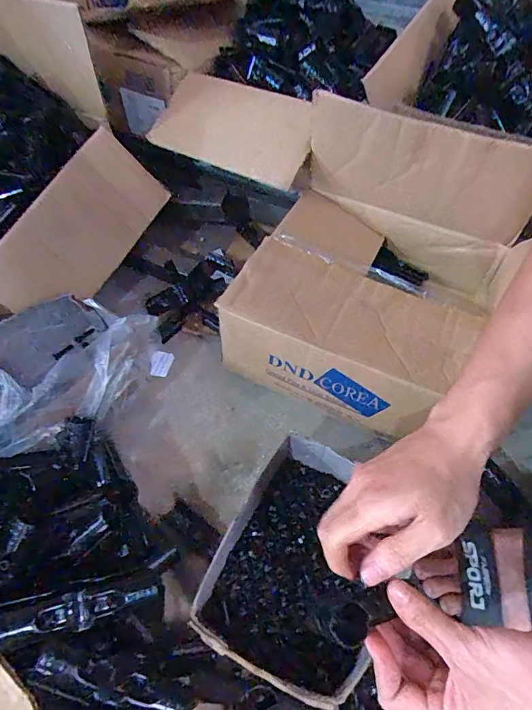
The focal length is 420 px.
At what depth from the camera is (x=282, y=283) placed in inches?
20.74

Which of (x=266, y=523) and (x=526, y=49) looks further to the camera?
(x=526, y=49)

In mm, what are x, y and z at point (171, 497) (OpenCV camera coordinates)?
(-114, 173, 506)

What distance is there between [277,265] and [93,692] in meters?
0.46

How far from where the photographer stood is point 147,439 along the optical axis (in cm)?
55.5

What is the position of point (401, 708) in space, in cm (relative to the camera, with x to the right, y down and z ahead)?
(8.9, 23.3, 27.0)

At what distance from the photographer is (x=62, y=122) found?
26.37 inches

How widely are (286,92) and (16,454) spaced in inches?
23.85

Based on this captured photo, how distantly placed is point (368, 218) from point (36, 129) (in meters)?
0.53

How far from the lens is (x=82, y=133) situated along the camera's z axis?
2.300 ft

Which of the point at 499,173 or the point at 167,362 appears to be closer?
the point at 499,173

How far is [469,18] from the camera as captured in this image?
604 millimetres

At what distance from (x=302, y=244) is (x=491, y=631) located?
0.46 meters

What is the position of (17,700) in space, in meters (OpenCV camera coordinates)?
(-0.189, 0.262, 0.314)

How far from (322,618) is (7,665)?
266 millimetres

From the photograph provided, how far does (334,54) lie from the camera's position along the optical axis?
63.9 centimetres

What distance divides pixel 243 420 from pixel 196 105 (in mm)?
472

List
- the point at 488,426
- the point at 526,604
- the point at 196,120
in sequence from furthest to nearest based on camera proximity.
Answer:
the point at 196,120 > the point at 526,604 > the point at 488,426

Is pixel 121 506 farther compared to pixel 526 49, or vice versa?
pixel 526 49

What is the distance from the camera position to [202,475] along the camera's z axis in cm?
52.9

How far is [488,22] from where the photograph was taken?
0.58 metres

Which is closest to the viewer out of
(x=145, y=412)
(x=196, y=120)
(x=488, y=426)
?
(x=488, y=426)

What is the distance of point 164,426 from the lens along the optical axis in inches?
22.41
